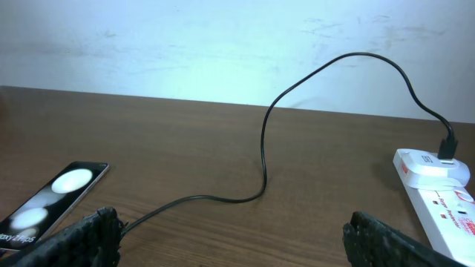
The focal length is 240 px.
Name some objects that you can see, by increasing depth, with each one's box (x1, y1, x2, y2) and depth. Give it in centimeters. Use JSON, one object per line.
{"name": "white power strip", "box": [393, 149, 475, 266], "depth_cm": 27.3}
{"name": "black smartphone", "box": [0, 162, 109, 250], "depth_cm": 31.7}

